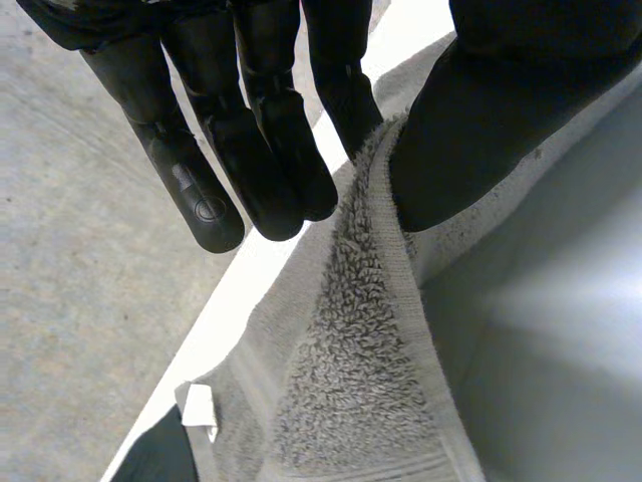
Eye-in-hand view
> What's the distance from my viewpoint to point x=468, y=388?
19.8 centimetres
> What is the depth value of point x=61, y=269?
57.6 centimetres
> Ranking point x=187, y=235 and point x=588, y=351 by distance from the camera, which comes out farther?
point x=187, y=235
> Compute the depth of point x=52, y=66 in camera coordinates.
56.9 centimetres
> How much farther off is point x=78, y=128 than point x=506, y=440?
41.2 centimetres
